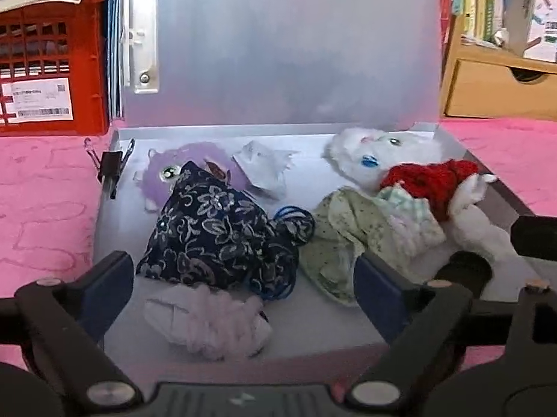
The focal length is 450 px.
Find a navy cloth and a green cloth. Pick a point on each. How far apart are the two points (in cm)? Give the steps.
Navy cloth: at (213, 237), depth ≈ 24.1 cm
Green cloth: at (353, 226), depth ≈ 23.9 cm
Difference across the image ≈ 7.7 cm
Depth difference = 24.1 − 23.9 = 0.2 cm
Total distance = √(difference across the image² + depth difference²) = √(7.7² + 0.2²) = 7.7 cm
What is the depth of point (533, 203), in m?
0.35
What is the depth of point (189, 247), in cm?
24.1
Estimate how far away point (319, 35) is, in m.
0.41
